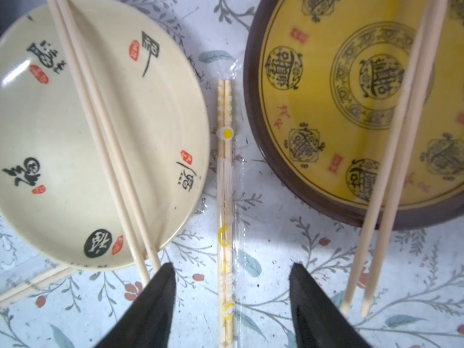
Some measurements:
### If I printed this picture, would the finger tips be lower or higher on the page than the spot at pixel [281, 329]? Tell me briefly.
The finger tips are higher in the picture.

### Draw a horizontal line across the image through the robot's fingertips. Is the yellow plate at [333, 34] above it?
Yes.

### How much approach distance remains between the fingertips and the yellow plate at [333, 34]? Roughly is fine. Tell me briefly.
75 millimeters ahead.

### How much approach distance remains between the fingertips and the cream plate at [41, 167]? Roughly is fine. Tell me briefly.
62 millimeters ahead.

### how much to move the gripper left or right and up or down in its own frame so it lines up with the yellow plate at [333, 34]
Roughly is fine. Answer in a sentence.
Move 57 millimeters right and 94 millimeters up.

